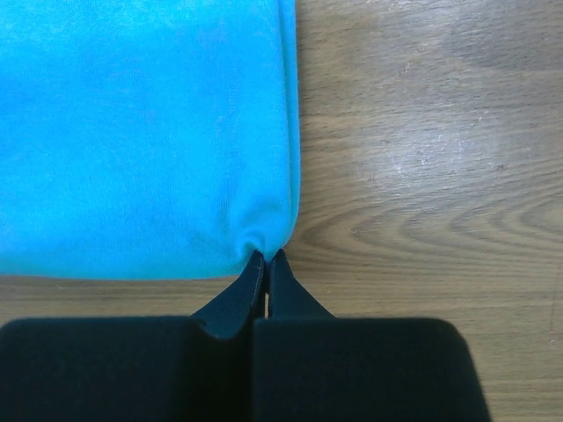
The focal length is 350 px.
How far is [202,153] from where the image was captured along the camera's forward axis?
126mm

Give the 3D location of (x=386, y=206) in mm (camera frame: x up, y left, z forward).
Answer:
(3, -41, 139)

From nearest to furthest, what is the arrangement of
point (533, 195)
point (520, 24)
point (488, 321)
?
point (520, 24), point (533, 195), point (488, 321)

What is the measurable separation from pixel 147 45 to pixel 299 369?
116 mm

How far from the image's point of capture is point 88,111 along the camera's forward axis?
12.2 cm

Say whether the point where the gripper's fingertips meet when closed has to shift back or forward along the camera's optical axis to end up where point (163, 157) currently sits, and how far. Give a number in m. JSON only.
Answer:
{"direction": "back", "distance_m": 0.021}

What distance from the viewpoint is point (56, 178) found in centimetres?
13.4

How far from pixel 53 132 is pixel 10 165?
0.083 feet

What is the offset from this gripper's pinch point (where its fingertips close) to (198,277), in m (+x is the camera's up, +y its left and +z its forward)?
(-0.009, 0.032, 0.004)

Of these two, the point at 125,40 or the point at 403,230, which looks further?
the point at 403,230

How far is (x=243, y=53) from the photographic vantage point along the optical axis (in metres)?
0.111

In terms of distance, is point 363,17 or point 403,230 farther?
point 403,230

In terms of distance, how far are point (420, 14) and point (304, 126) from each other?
51 mm

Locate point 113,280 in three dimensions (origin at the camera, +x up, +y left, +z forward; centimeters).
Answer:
(-3.3, 8.3, 16.7)

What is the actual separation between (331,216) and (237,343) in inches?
3.99

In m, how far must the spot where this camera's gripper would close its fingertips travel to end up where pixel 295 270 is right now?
0.014

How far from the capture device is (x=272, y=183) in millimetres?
127

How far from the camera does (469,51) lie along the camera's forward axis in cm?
11.3

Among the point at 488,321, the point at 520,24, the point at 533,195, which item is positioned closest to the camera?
the point at 520,24

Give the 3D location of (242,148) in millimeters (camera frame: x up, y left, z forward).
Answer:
(23, 15, 124)

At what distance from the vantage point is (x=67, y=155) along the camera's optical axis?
0.130 meters

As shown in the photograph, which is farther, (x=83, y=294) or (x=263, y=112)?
(x=83, y=294)

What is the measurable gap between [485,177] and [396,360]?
0.401 feet

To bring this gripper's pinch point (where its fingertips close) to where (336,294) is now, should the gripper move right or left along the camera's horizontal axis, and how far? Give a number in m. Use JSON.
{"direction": "right", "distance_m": 0.030}

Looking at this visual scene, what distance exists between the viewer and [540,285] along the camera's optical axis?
0.148 meters

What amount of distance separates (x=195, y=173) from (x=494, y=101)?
0.110 meters

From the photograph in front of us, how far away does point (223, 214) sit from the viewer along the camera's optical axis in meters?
0.136
